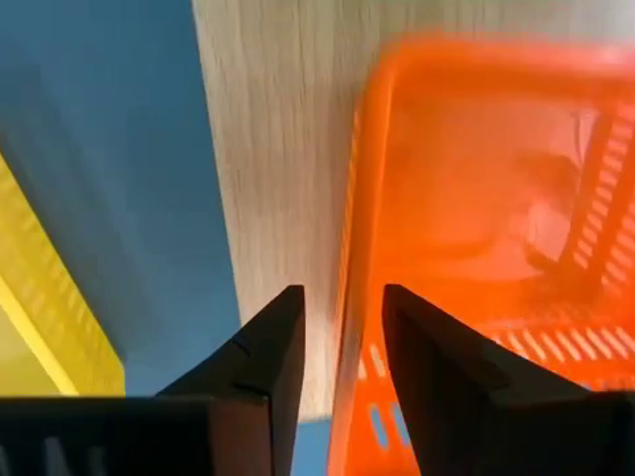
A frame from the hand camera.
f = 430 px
The surface at x=633, y=355 is how far from the camera (centimeters)? No need to be exact. Answer in a sentence. -> The camera is 17 cm from the surface at x=633, y=355.
Estimate how far from the lens the orange basket at x=528, y=238 is. Measure in centimeters. No need to be exact. Answer in a sentence. -> The camera is 17 cm from the orange basket at x=528, y=238.
How far is the orange basket at x=528, y=238 to the surface at x=602, y=140 (centimeters)? No need to be exact. Tell me briefly. -> Straight line: 4 cm.
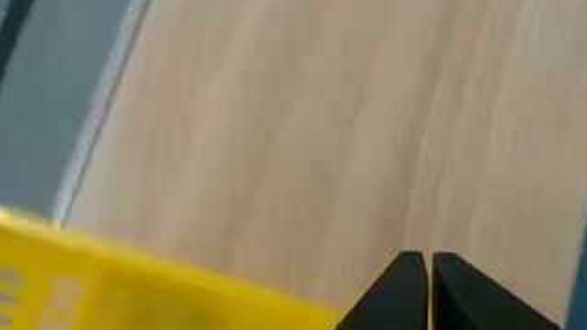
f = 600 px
The surface at x=58, y=67 is how far from the camera (centimeters)? No need to be exact. Answer in a sentence. -> The camera is 147 cm from the surface at x=58, y=67.
Estimate how far from the lens the surface at x=504, y=115 is. Measure in centimeters. No need to be exact. Answer in a sentence. -> The camera is 22 cm from the surface at x=504, y=115.
How far is the surface at x=28, y=254 to the surface at x=504, y=115 (centimeters)? No need to be exact. Tell me briefly. -> Straight line: 17 cm.
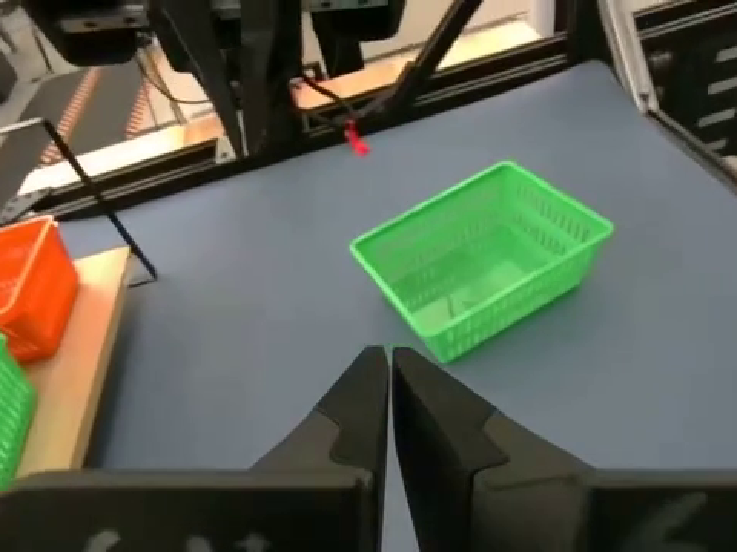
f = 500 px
The loose green basket at x=481, y=259 is how far from the camera (centimeters)? No need to be exact. Answer in a sentence. -> The camera is 42 cm from the loose green basket at x=481, y=259.
Estimate how far from the lens the surface at x=180, y=278 is. Measure in centimeters. No need to be exact. Answer in a sentence. -> The camera is 48 cm from the surface at x=180, y=278.
How far is the loose green basket at x=481, y=259 to the surface at x=155, y=151 (centimeters)? No need to be exact. Tell me briefly. -> Straight line: 48 cm.
